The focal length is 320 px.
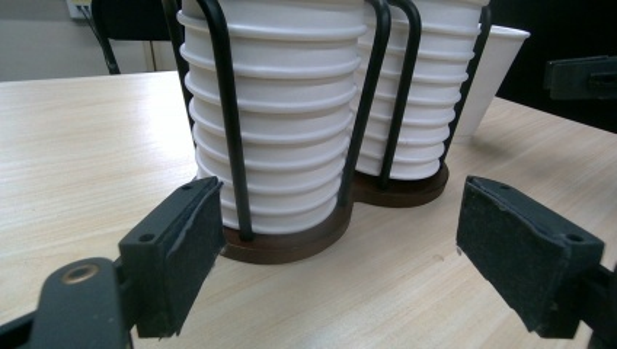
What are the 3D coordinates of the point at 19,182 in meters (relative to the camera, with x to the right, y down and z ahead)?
(-0.193, 0.006, 0.210)

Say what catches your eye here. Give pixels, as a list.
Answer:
- black wire cup holder (291, 243)

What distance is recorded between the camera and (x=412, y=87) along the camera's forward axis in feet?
0.614

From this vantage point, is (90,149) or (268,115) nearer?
(268,115)

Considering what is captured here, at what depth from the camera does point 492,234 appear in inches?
3.21

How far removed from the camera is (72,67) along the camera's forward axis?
1210mm

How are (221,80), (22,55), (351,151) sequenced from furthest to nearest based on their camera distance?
(22,55), (351,151), (221,80)

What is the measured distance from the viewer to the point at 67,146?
0.837 feet

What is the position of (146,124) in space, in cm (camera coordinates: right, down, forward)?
(-15.5, -4.8, 30.1)

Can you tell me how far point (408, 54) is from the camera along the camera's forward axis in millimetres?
171

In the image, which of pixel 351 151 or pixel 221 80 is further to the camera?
pixel 351 151

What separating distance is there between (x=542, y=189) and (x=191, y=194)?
11.13 inches

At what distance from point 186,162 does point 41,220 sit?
97mm

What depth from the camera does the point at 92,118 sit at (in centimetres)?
30.3

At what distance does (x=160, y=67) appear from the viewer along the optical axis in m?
1.366

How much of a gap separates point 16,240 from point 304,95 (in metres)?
0.173

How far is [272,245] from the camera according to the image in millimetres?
166

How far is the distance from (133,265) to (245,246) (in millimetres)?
101
